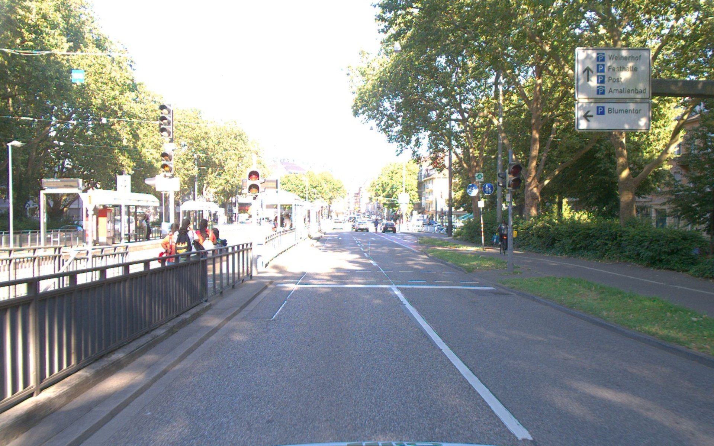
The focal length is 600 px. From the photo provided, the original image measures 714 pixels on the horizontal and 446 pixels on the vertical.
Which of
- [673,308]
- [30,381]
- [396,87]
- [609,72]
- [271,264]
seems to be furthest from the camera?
[396,87]

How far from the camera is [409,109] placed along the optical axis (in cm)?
3964

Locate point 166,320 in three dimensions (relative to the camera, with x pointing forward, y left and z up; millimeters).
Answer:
(8216, 2688, -1324)

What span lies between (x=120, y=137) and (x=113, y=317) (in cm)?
5375

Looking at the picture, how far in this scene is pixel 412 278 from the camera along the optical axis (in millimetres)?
17306

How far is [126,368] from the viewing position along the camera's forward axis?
6196 mm

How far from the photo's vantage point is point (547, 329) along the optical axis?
9300mm

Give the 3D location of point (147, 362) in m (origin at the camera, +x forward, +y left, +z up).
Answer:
(6.48, 2.32, -1.48)

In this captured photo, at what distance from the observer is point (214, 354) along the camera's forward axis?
7332 millimetres

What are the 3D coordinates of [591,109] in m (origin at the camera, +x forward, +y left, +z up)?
(14.48, -5.50, 2.52)

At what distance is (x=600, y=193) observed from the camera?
150 ft

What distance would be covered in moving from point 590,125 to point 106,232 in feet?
94.4

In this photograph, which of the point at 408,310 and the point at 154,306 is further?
the point at 408,310

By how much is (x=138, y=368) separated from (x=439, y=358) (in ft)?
11.0

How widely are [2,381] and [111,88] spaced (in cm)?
4766

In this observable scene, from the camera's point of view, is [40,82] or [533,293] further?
[40,82]

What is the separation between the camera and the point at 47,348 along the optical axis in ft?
16.0

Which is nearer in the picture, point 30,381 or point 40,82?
point 30,381

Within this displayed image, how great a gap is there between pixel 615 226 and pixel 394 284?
1008 centimetres

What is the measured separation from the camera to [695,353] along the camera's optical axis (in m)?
7.38

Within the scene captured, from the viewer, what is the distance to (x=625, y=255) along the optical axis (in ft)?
67.6

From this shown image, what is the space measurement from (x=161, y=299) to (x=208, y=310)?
2327 millimetres

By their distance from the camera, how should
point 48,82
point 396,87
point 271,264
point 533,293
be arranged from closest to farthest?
point 533,293 → point 271,264 → point 396,87 → point 48,82
